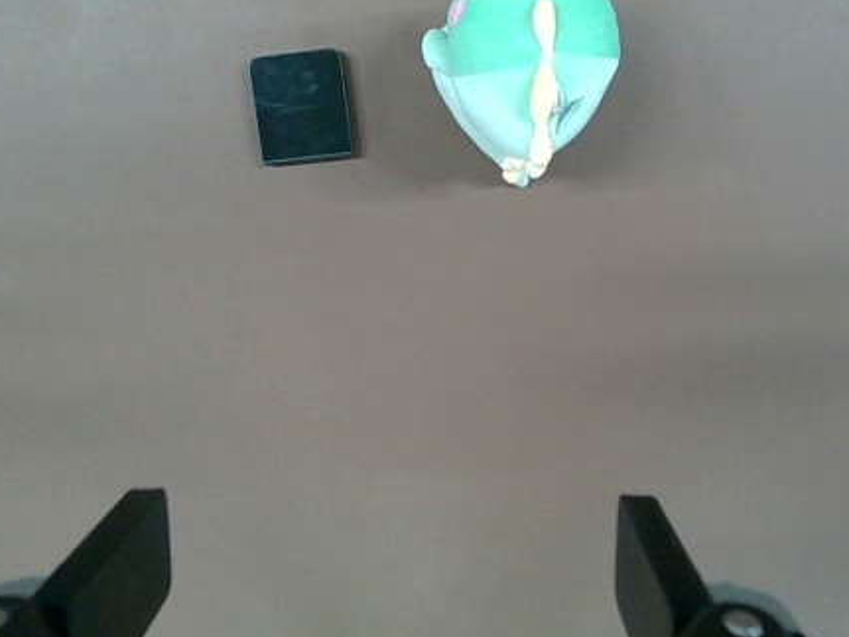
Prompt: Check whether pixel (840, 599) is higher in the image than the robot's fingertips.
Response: No

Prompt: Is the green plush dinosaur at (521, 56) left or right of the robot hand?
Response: Right

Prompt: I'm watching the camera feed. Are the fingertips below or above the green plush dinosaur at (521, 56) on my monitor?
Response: Below

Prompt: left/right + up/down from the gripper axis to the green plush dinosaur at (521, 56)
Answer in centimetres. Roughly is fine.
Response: Right by 5 cm / up by 13 cm

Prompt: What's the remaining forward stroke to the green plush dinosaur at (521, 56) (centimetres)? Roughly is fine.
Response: 28 cm

